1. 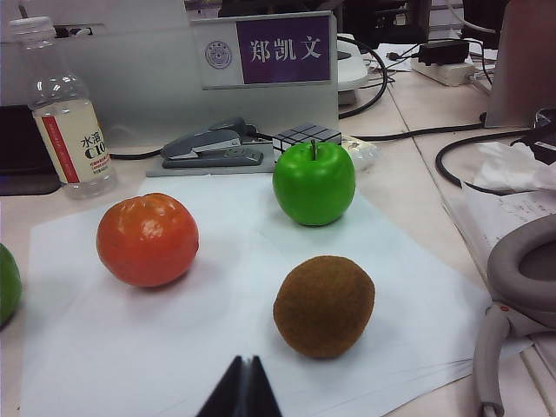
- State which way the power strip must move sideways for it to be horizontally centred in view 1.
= left
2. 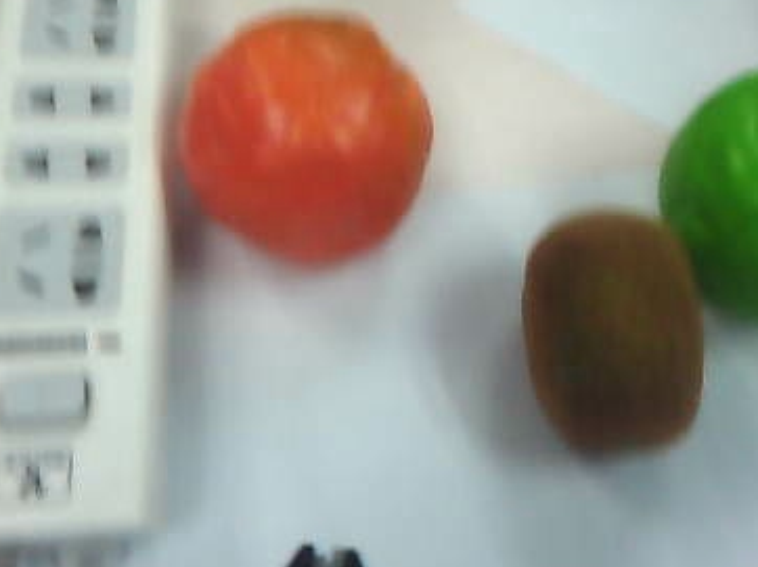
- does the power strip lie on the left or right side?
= left
